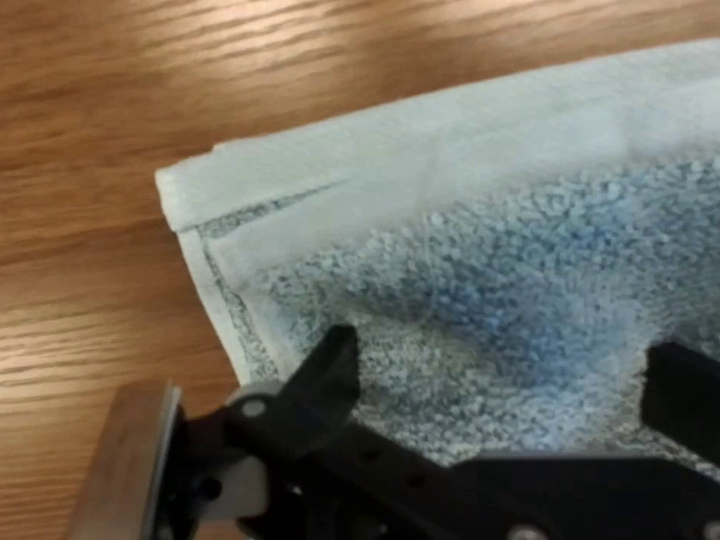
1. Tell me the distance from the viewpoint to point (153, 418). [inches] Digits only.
4.2
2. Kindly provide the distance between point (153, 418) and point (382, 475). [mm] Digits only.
47
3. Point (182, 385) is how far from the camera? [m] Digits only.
0.178
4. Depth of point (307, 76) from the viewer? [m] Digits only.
0.152
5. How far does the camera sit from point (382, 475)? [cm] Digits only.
8.5
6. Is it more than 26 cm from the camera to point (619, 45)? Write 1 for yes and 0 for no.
0
